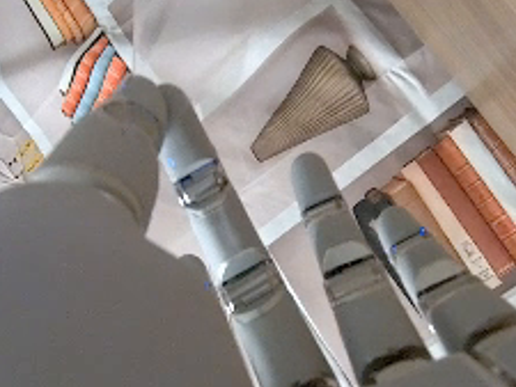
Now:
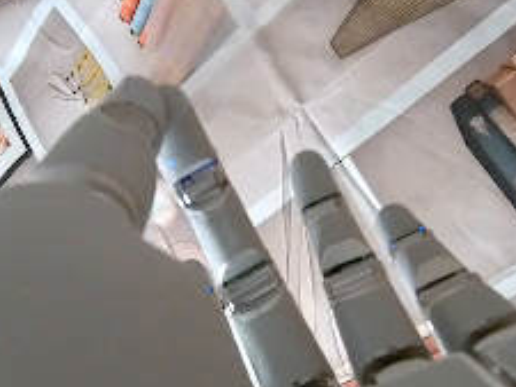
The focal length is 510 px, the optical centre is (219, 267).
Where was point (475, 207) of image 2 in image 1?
hidden
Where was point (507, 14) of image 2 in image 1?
[397, 134]
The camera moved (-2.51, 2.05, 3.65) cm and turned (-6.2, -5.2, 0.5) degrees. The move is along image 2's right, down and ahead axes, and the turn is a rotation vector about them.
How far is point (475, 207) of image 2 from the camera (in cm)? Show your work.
Match in image 1: hidden, so can't triangulate
Depth by eye ≈ 43.1 cm
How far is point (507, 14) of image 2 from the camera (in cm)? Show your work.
Match in image 1: (397, 134)
Lens distortion: small, but non-square pixels can throw off triangulation
Depth by eye ≈ 41.4 cm
